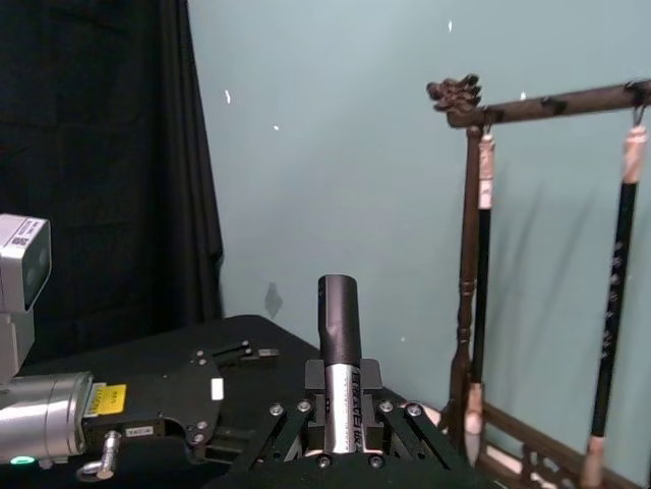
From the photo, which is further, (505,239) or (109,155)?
(109,155)

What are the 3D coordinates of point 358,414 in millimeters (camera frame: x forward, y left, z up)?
(147, -13, -62)

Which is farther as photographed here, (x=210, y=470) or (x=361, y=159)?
(x=361, y=159)

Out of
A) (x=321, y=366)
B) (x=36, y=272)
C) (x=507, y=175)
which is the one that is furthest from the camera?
(x=507, y=175)

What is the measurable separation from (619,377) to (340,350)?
1.009 ft

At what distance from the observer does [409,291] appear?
1.675 ft

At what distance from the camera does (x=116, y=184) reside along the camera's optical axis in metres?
0.82

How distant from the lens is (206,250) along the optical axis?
89.8 centimetres

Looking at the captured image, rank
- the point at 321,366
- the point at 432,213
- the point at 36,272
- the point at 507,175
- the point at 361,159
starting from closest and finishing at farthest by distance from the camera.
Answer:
1. the point at 321,366
2. the point at 36,272
3. the point at 507,175
4. the point at 432,213
5. the point at 361,159

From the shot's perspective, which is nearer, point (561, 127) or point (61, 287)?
point (561, 127)

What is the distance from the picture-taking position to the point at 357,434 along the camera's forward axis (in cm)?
14.3

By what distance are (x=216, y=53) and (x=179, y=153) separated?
22.2cm

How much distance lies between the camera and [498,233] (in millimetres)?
404

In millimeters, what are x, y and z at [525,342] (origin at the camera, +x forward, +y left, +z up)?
(396, -201, -98)

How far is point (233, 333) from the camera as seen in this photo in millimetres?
739

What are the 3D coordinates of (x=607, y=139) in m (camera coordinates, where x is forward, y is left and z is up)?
(0.321, -0.231, 0.086)

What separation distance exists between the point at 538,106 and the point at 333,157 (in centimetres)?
36.3

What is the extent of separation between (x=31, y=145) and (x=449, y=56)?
2.351 ft

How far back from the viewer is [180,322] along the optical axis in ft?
2.96

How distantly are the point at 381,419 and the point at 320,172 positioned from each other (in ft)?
1.66

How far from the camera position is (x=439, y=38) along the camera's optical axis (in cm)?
43.0

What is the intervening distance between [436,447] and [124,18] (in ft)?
3.16

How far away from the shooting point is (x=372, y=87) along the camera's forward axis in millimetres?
514
